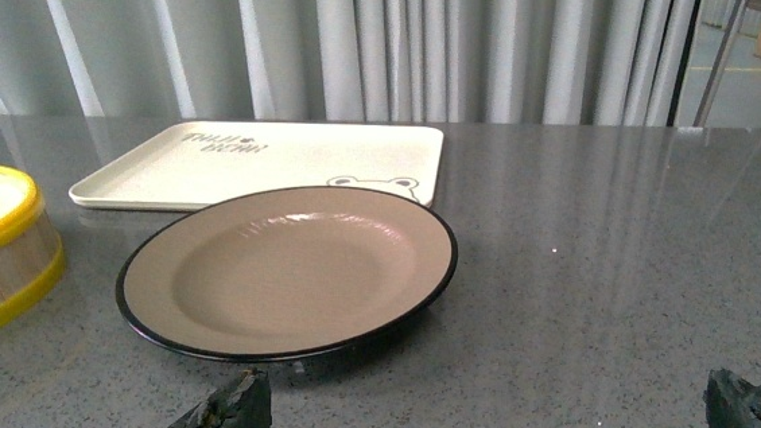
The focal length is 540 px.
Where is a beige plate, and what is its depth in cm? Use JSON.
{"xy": [298, 271], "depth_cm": 40.1}
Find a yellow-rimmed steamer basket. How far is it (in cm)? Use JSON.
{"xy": [31, 246], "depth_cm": 39.4}
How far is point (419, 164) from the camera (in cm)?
65.0
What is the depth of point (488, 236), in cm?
49.8
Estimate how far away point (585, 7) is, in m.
0.724
